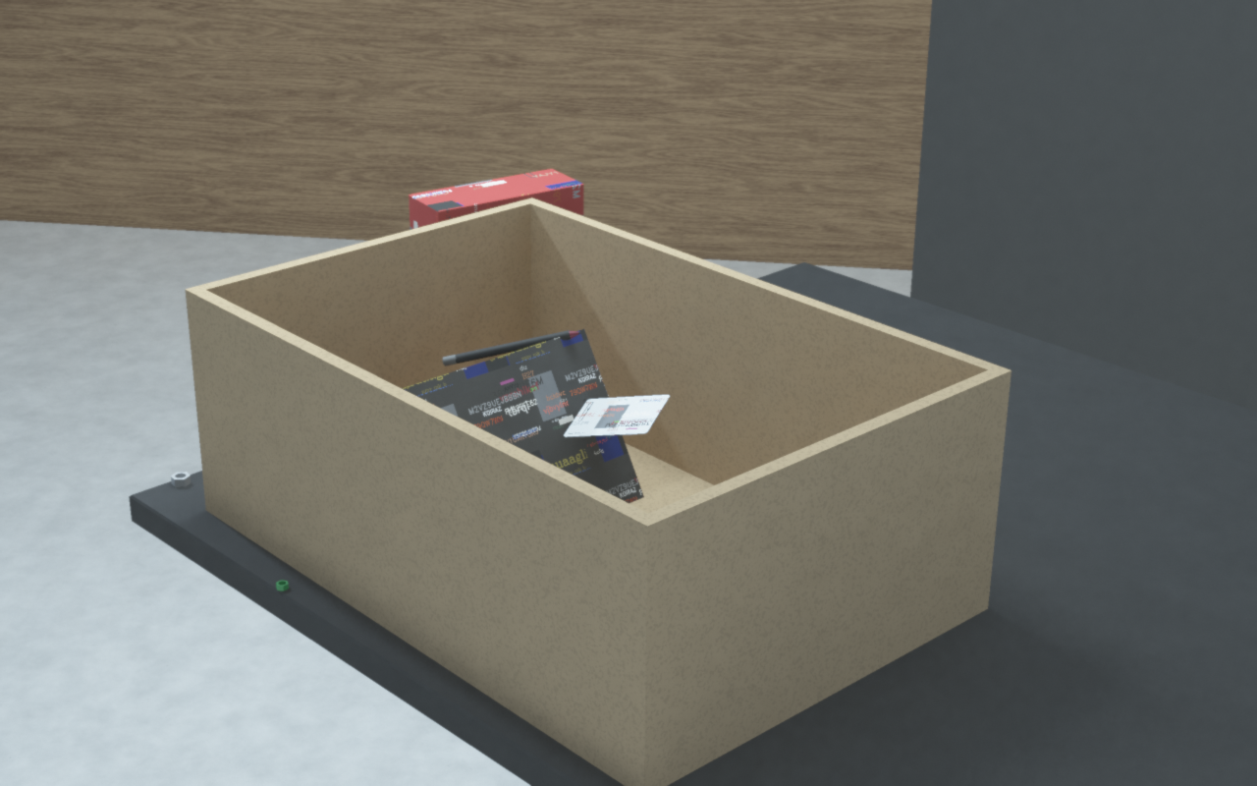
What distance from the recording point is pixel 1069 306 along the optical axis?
11.061 ft

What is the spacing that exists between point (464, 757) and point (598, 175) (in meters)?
2.26

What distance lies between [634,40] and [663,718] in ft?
11.24

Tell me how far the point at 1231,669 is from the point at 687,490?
52.7cm

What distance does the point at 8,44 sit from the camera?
15.741 ft

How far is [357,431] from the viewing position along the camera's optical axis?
1.49m

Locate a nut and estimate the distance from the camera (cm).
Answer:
[181, 479], 177.0 cm

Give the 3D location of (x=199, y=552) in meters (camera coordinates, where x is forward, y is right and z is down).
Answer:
(1.682, -0.389, 0.145)

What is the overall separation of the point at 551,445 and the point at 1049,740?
1.637 feet

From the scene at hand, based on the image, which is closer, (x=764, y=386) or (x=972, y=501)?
(x=972, y=501)

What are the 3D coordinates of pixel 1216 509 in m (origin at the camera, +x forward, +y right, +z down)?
(1.747, 0.554, 0.110)

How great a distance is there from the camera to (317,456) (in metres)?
1.54

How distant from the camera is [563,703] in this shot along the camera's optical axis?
137.2cm

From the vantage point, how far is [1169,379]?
128.38 inches

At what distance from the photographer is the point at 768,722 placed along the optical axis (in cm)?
140.4

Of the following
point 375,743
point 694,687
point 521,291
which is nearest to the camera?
point 694,687

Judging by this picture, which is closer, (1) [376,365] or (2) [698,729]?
(2) [698,729]

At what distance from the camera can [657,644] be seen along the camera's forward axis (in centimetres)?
128.4
